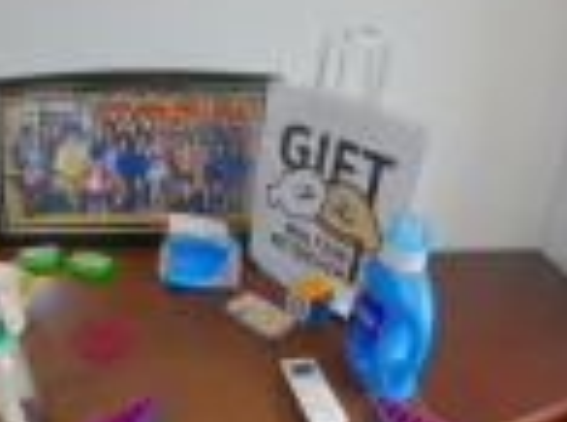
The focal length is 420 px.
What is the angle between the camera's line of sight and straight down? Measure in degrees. approx. 66°
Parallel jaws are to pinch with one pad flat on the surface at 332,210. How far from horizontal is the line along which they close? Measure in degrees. approx. 2°
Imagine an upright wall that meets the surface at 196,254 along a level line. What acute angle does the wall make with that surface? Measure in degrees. approx. 12°
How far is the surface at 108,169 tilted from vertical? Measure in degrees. approx. 12°
